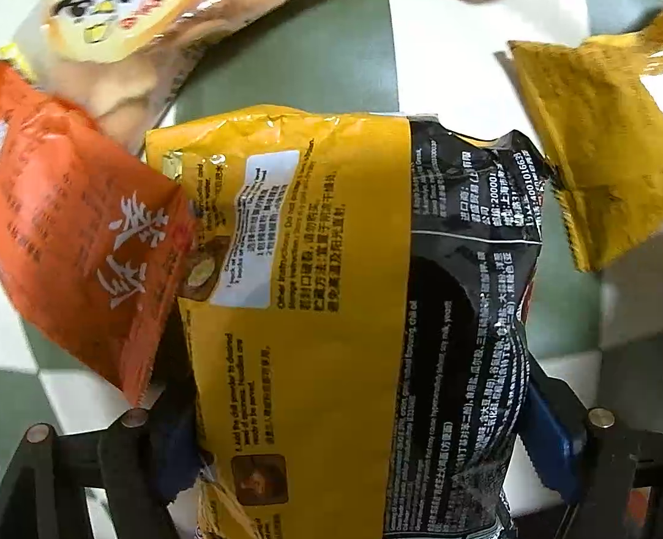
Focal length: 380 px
Guess how far pixel x=493, y=362 is from the lens. Give it in mm. No need to be exact.
Roughly 78mm.

Guess how far pixel x=60, y=400 is from the lens. Give it in mm. No need to be exact.
Roughly 135mm.

Guess how far pixel x=444, y=440 is from the lens. Give it in mm. No need to be exact.
Roughly 80mm.

Guess how far pixel x=523, y=505 is from the lens. Give it in mm. No need to be exact.
Roughly 125mm.

Guess how far pixel x=251, y=335 is from the lens. Give it in mm. No need to be exact.
Roughly 81mm.

Guess how far pixel x=204, y=286 is from the lens. Give it in mm. No need to be exact.
Roughly 87mm.

i need the depth for pixel x=66, y=428
Give it in mm. No need to be exact.
Approximately 136mm.

